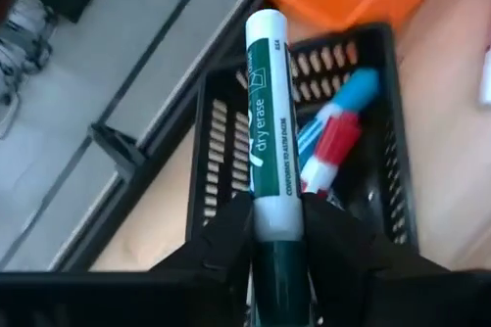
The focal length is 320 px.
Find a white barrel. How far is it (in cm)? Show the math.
Pixel: (274, 174)
Edge pixels: (250, 127), (295, 124)
Span in pixels = √((295 - 250)² + (127 - 124)²) = 45 px
Physical span ≈ 1.5 cm
Distance = focal length × physical span / span in pixels = 320 × 1.5 / 45 = 10.7 cm
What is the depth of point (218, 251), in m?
0.07
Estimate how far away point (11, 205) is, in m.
2.01
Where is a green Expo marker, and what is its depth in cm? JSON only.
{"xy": [279, 259], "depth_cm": 8.8}
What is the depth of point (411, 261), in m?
0.06
